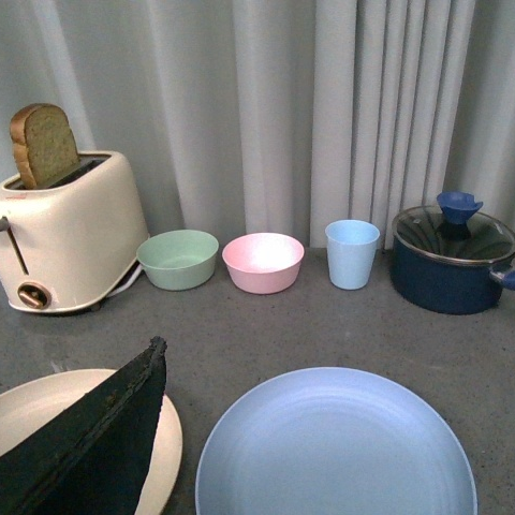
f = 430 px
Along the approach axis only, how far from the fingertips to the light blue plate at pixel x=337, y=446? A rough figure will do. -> About 18 cm
